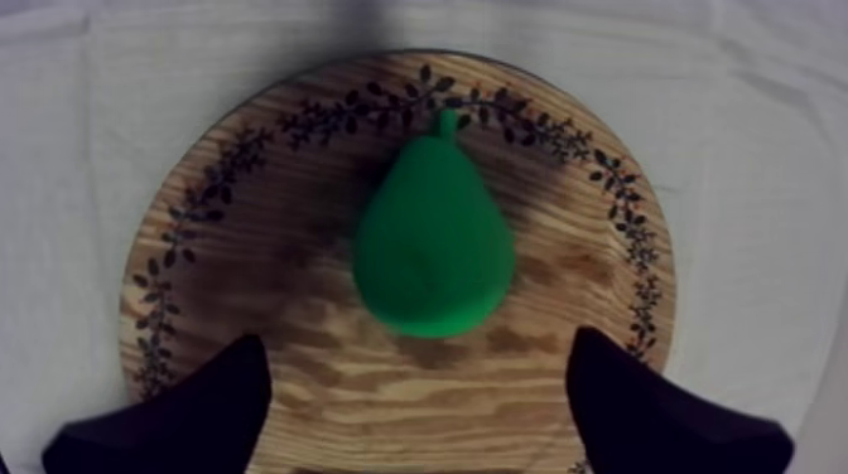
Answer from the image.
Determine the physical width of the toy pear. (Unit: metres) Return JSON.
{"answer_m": 0.059}
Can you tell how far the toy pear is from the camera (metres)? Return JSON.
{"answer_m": 0.172}
